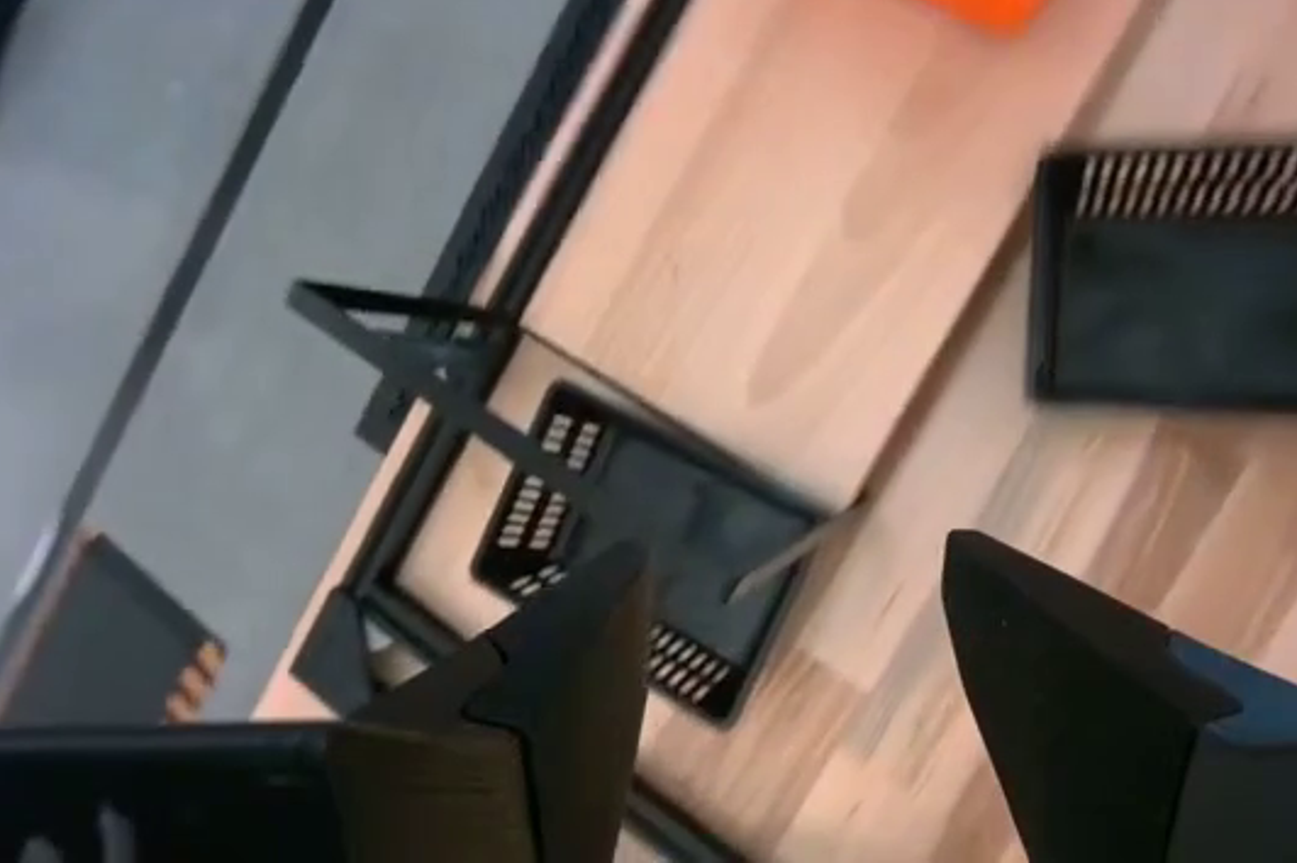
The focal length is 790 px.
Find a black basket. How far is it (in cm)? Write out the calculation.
Position in the image: (1256, 281)
Edges: (1253, 407), (1262, 144)
Span in the image = sqrt((1262 - 1253)**2 + (407 - 144)**2) = 263 px
Actual span ~ 11.1 cm
Depth = focal length * actual span / span in the image = 790 * 11.1 / 263 = 33.3 cm
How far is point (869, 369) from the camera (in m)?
0.364
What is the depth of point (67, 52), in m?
1.927
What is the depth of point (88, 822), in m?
0.037
